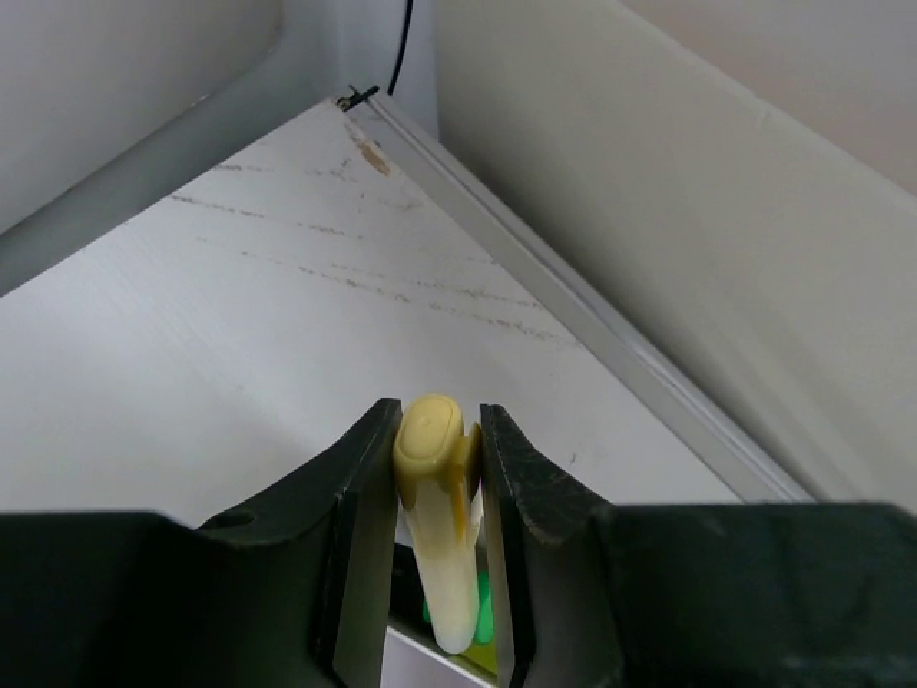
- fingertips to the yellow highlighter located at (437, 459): 32 millimeters.
